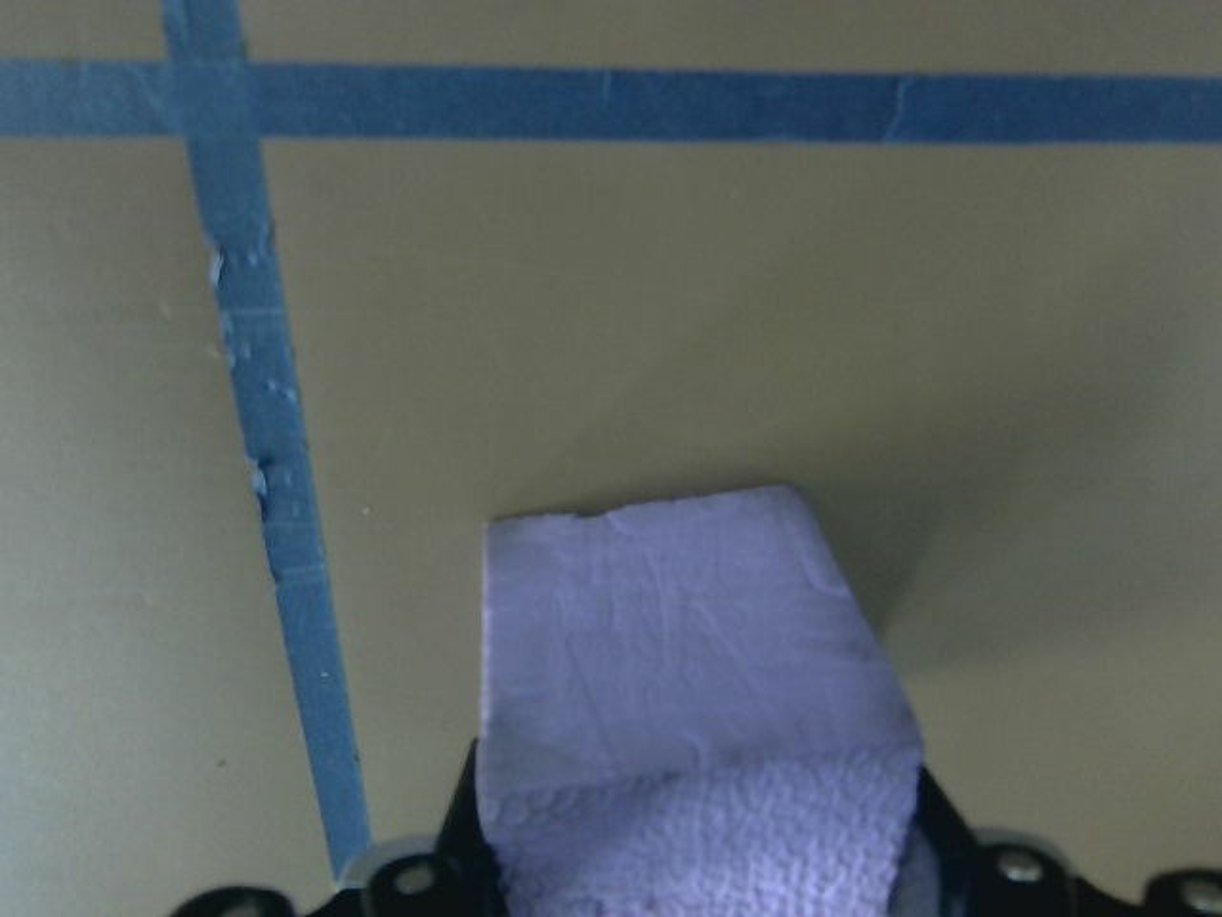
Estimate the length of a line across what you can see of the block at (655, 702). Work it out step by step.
Real size ~ 5.9 cm
Edges: (482, 702), (907, 702)
Size in pixels = 907 - 482 = 425 px
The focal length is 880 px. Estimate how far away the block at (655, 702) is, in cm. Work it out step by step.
Distance from the camera = focal length * real size / size in pixels = 880 * 5.9 / 425 = 12.2 cm
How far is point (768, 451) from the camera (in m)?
0.16
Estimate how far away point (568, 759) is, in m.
0.12
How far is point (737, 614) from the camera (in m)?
0.14
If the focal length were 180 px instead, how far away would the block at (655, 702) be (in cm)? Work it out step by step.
Distance from the camera = focal length * real size / size in pixels = 180 * 5.9 / 425 = 2.5 cm
